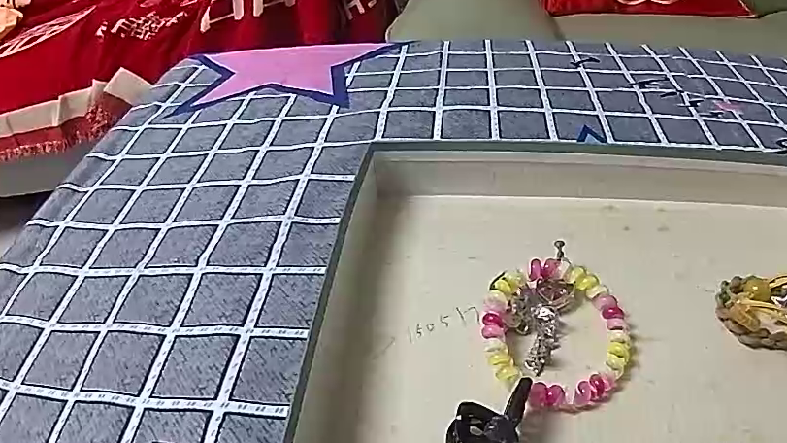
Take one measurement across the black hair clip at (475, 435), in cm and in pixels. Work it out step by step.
True size ≈ 2.5 cm
Edge pixels: (447, 433), (519, 439)
Size in pixels = √((519 - 447)² + (439 - 433)²) = 72 px
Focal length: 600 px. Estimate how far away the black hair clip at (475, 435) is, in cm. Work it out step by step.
Depth = focal length · true size / size in pixels = 600 · 2.5 / 72 = 20.8 cm
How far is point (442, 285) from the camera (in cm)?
27.9
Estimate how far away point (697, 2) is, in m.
0.944
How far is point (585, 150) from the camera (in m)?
0.318
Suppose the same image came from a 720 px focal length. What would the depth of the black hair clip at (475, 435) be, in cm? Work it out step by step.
Depth = focal length · true size / size in pixels = 720 · 2.5 / 72 = 25.0 cm
